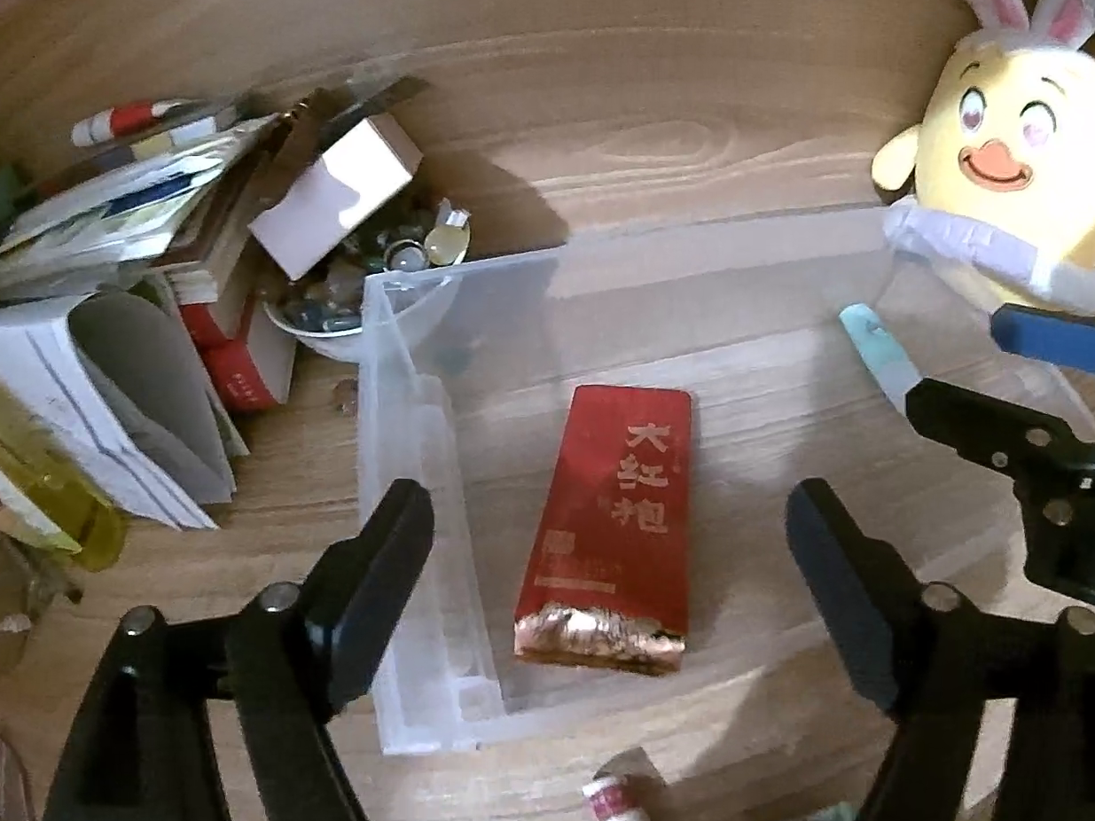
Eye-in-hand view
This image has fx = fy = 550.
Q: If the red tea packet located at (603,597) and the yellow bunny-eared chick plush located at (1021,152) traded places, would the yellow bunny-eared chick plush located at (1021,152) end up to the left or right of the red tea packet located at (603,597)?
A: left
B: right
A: A
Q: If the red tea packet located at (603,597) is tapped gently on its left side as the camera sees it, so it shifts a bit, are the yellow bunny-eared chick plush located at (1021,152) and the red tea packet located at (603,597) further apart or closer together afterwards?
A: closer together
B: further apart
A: A
